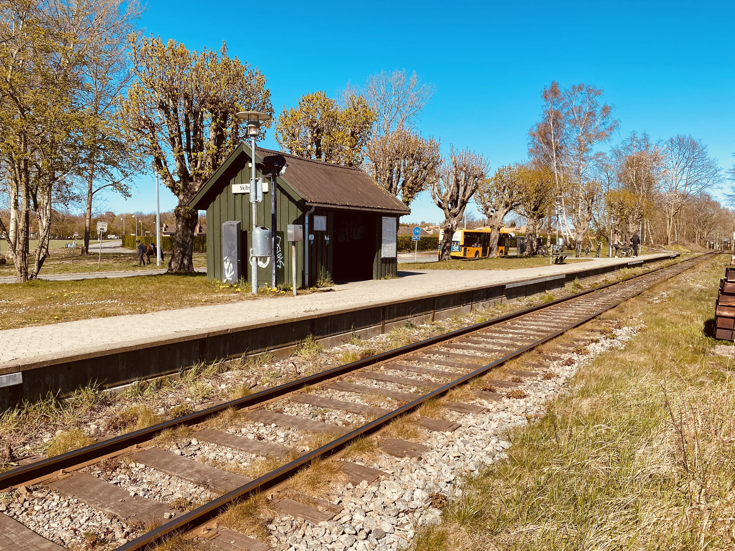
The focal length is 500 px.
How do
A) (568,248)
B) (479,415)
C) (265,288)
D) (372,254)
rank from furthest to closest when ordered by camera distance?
1. (568,248)
2. (372,254)
3. (265,288)
4. (479,415)

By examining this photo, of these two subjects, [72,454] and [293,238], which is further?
[293,238]

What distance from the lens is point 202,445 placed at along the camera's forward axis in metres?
4.76

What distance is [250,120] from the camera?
13.3 meters

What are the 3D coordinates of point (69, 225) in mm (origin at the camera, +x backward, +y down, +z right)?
(-71938, -7186, -42998)

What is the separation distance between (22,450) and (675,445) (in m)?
5.77

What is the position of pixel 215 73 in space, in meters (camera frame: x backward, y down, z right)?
(-21.53, -8.73, -6.56)

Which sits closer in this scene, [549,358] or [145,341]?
[145,341]

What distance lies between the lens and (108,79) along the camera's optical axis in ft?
66.5

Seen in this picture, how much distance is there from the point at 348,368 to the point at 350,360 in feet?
2.28

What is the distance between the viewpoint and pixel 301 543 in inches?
125

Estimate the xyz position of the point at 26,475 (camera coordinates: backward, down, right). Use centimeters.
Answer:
(-396, 159, -271)

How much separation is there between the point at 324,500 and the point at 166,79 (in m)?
21.9

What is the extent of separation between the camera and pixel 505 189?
1626 inches

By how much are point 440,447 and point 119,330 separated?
615 cm

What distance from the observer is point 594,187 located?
158 feet

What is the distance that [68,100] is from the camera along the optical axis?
663 inches

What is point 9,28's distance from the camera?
709 inches

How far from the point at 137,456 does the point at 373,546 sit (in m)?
2.46

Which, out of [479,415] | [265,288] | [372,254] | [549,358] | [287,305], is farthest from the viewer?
[372,254]

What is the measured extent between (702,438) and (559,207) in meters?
47.1

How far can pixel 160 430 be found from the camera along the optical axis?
4926mm

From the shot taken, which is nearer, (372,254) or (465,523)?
(465,523)
